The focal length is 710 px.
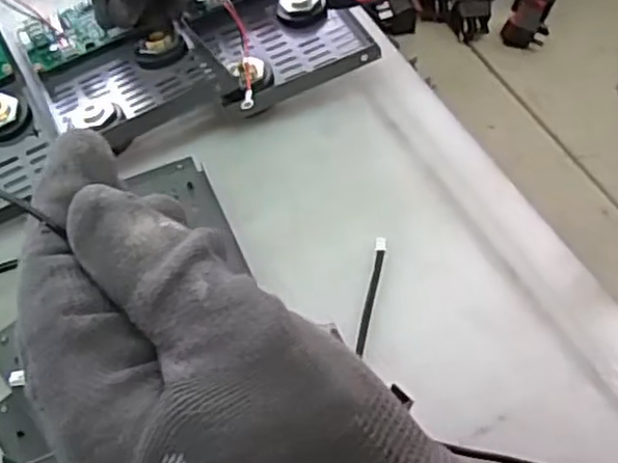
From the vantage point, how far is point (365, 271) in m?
0.451

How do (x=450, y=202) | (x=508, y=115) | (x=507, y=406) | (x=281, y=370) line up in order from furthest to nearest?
(x=508, y=115)
(x=450, y=202)
(x=507, y=406)
(x=281, y=370)

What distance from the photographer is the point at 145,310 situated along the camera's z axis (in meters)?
0.154

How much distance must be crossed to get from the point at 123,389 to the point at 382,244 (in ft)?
1.057

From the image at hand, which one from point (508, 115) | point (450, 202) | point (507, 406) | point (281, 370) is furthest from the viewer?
point (508, 115)

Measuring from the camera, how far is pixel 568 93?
2.109 feet

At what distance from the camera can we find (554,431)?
41.6 cm

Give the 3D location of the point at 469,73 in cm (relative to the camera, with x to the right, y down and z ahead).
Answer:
(14.0, -13.9, 64.1)

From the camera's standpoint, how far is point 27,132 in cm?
47.2

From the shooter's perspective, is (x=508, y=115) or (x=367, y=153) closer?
(x=367, y=153)

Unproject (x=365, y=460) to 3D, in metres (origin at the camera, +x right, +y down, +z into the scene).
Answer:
(0.011, 0.047, 0.146)

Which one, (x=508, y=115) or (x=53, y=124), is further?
(x=508, y=115)

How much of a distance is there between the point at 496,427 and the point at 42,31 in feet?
1.331

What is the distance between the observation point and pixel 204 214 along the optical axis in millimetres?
436

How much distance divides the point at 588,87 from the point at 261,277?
0.374 metres

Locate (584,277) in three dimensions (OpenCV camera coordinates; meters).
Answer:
(0.174, 0.030, 0.466)

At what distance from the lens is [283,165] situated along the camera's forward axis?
1.616ft

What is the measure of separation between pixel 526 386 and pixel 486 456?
0.052 m

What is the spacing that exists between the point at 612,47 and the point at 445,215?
32.1 centimetres

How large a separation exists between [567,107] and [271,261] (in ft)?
1.082

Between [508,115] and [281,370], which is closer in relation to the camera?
[281,370]

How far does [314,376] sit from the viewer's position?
0.481ft

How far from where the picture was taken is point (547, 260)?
0.471 m
